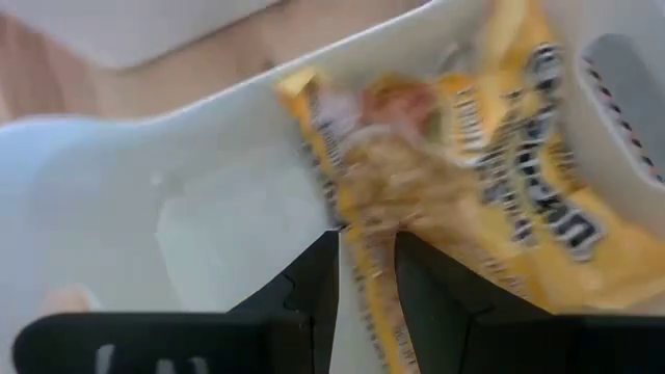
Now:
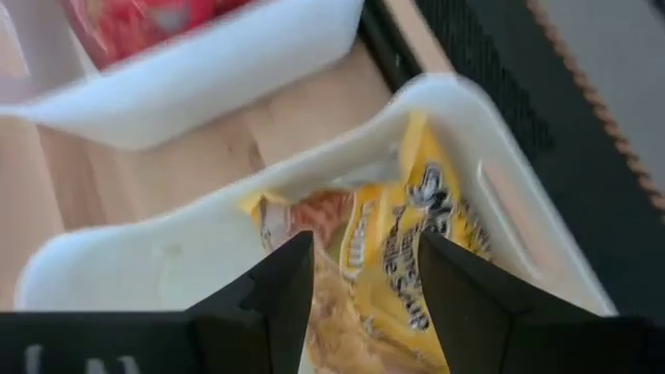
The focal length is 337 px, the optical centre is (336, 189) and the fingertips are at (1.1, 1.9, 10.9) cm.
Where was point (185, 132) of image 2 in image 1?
[177, 47]
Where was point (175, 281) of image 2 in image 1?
[179, 217]
